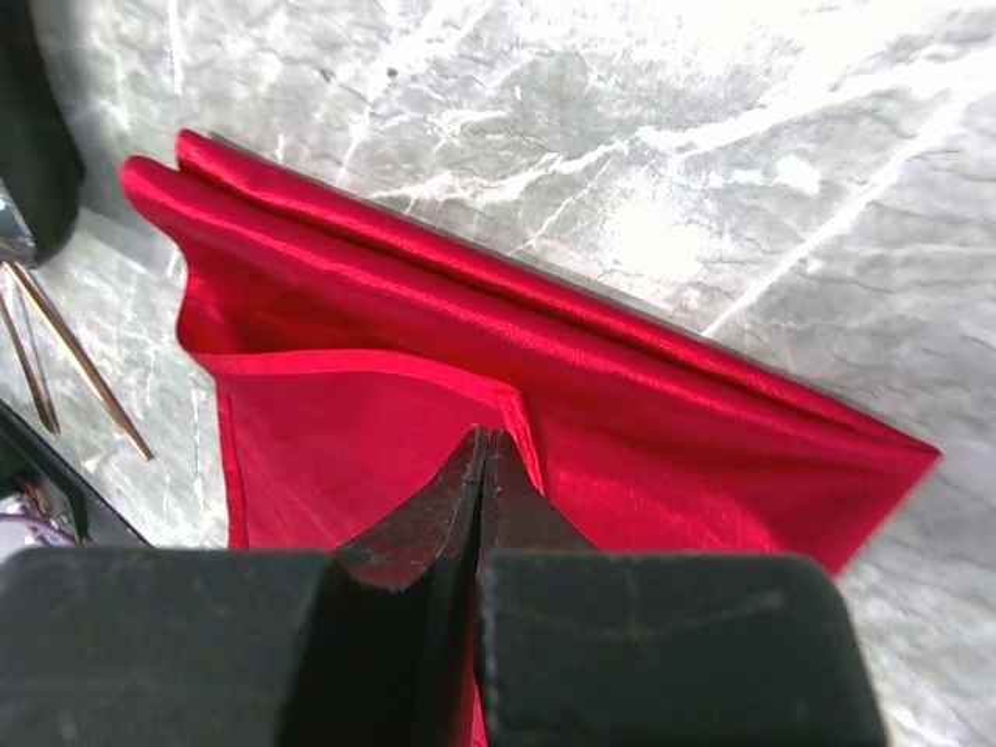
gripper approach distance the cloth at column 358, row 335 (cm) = 5.8
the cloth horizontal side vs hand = left
